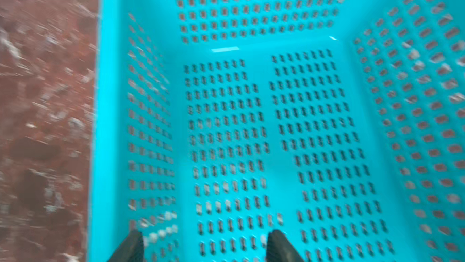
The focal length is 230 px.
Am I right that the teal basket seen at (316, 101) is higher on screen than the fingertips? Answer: yes
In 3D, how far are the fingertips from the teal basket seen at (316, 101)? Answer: 19.8 cm
